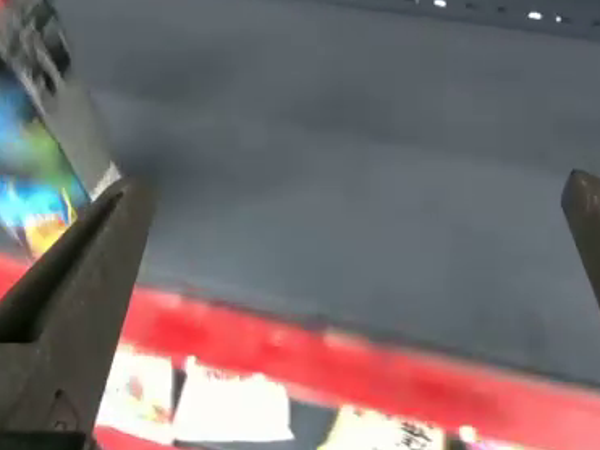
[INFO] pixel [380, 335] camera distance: 10.2 in.
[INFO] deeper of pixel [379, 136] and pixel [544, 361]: Pixel [379, 136].
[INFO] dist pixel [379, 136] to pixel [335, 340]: 5.9 in.
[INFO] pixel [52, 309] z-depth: 3.3 in.
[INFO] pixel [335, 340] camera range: 10.2 in.
